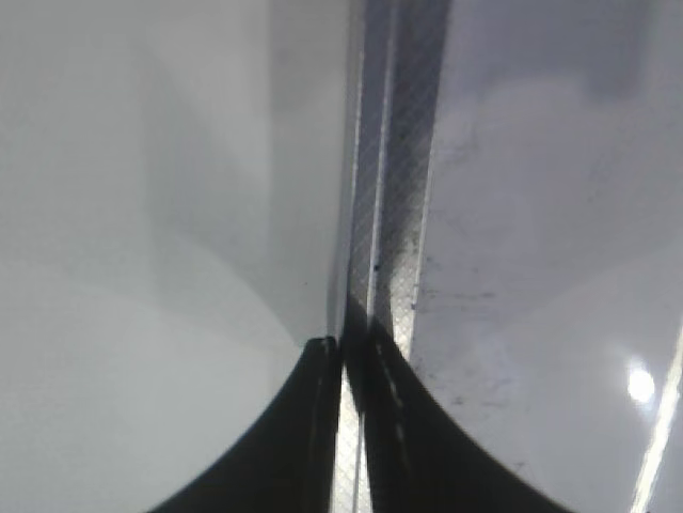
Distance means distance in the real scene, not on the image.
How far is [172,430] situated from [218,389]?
0.67 inches

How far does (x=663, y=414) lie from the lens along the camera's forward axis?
0.451 feet

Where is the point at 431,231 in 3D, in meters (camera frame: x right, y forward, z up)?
(0.019, 0.112, 0.002)

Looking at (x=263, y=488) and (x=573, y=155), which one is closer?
(x=263, y=488)

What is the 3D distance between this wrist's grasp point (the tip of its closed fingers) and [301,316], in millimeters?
21

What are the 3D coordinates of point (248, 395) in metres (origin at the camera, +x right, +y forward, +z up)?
(-0.023, 0.131, -0.039)

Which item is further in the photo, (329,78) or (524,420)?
(524,420)

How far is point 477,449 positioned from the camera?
7.6 centimetres

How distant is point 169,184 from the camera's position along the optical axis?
10.9 cm

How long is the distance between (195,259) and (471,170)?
0.062 m

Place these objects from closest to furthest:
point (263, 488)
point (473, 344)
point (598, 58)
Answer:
point (263, 488), point (598, 58), point (473, 344)

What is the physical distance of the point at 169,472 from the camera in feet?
0.455

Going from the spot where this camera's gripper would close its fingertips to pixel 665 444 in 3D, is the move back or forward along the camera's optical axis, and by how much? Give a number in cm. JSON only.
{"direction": "forward", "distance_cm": 2.2}

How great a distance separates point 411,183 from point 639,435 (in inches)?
3.77

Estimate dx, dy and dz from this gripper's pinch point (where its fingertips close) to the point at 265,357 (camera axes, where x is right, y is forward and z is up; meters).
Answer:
(-0.021, 0.008, 0.007)

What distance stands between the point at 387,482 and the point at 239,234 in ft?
0.197

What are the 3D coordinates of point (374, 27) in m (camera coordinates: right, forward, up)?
(0.006, 0.097, 0.039)

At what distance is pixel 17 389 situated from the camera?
12.5 centimetres

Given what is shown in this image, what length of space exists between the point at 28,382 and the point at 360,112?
0.099 meters

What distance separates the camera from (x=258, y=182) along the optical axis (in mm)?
111

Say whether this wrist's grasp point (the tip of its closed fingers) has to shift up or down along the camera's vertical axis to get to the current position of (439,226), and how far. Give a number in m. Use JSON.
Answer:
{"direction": "up", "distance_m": 0.038}

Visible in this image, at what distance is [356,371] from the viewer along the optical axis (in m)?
0.121

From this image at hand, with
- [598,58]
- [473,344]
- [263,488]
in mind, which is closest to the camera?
[263,488]

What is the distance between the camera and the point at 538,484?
14.4 centimetres

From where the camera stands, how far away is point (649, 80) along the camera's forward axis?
0.342ft

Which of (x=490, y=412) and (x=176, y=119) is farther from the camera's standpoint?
(x=490, y=412)

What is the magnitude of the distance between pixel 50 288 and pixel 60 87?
44 mm
